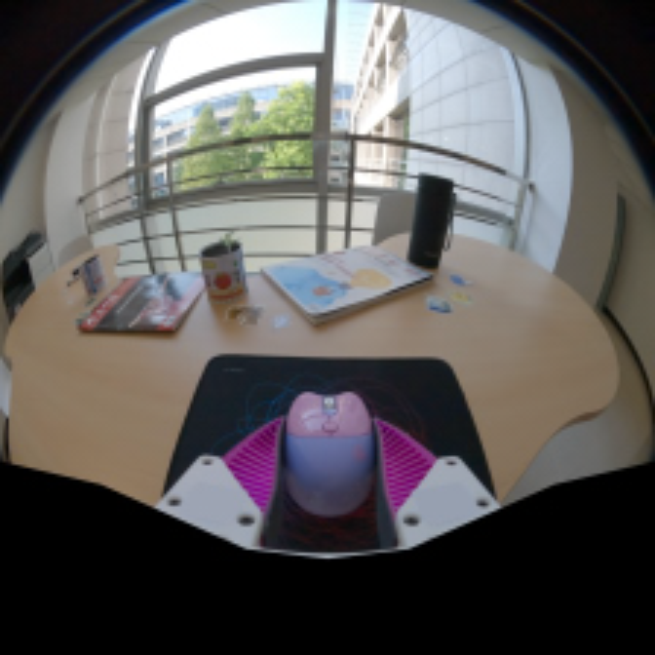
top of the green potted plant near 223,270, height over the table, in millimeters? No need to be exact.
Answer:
87 mm
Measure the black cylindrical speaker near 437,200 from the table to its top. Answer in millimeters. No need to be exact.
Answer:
197 mm
